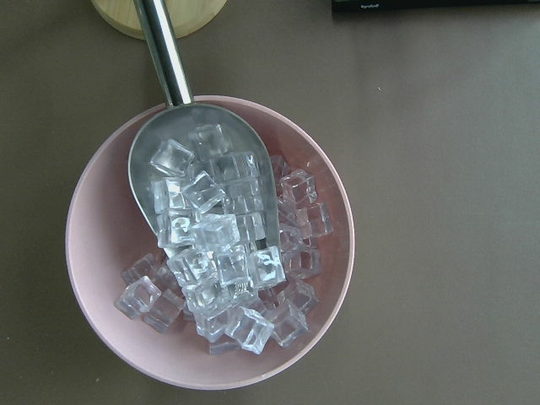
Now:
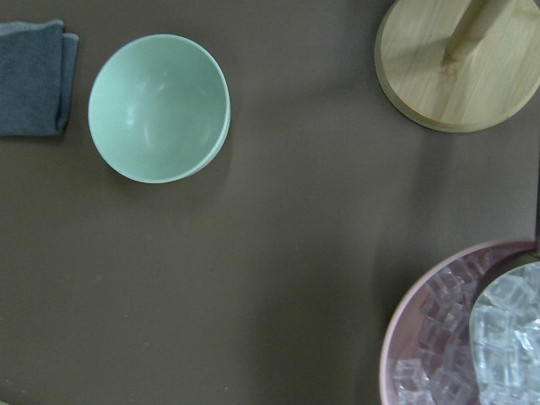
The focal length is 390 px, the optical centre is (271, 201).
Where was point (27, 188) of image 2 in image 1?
out of view
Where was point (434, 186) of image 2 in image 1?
[163, 95]
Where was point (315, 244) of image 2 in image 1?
[66, 176]
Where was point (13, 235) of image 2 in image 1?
out of view
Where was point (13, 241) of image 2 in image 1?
out of view
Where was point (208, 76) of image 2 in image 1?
out of view
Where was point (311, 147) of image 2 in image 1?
[44, 83]
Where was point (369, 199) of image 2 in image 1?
[107, 121]
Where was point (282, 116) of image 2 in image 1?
[10, 59]
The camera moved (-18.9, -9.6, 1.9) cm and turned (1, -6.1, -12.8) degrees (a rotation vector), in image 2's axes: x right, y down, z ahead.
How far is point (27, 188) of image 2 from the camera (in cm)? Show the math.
Same point in image 1: out of view, so can't triangulate
Depth ≈ 43.1 cm
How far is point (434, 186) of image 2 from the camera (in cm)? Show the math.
Same point in image 1: (163, 95)
Lens distortion: small
Without the rotation = (163, 95) rotated by (-1, 6.1, 12.8) degrees = (231, 88)
Parallax in x = 231 - 434 = -203 px
Pixels from centre = 231 - 271 = -40 px
Depth = (focal length × move right - pixels from centre × move ahead) / parallax = (390 × (-18.9) - (-40) × 1.9) / (-203) = (-7371 - (-76)) / (-203) = -7295 / (-203) = 35.9 cm
